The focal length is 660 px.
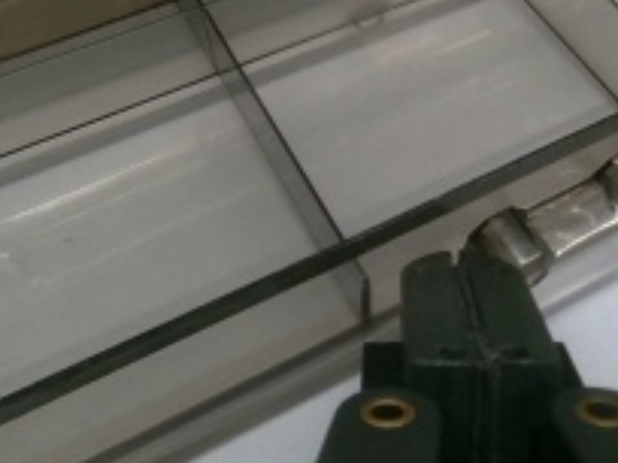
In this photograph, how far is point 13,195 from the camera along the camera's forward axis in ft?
0.452

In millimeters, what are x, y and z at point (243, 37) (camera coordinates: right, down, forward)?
(-14, -44, 156)

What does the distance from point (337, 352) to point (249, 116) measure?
6.2cm

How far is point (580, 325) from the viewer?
0.112 metres

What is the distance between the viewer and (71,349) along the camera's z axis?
4.67 inches

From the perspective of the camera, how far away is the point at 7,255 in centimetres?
13.0

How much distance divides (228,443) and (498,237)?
52 mm

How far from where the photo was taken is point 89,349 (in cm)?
11.8

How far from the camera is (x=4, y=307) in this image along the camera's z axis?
0.125 meters

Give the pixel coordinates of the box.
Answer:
(122, 346)

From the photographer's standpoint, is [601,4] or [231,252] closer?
[231,252]

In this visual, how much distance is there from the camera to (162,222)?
13.1 cm

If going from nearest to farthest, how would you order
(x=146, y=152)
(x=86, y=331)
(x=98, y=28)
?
(x=86, y=331) < (x=146, y=152) < (x=98, y=28)

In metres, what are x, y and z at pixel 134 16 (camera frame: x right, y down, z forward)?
(-0.040, -0.050, 0.162)

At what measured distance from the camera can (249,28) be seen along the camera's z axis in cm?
15.8

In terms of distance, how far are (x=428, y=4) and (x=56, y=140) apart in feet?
0.293
